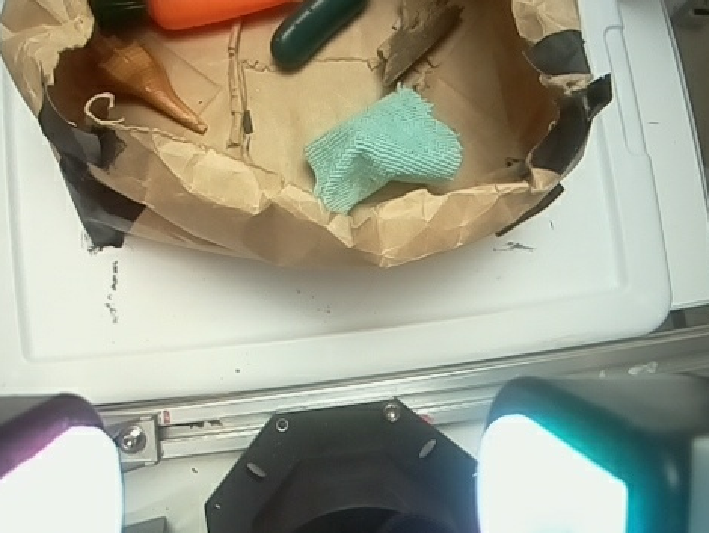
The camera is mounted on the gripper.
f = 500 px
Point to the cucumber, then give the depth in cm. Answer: [322, 18], 29.7 centimeters
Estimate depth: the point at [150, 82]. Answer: around 28.6 centimeters
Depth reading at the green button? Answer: I'd need a view that shows the green button, and this one doesn't.
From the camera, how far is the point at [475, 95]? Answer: around 32.4 centimeters
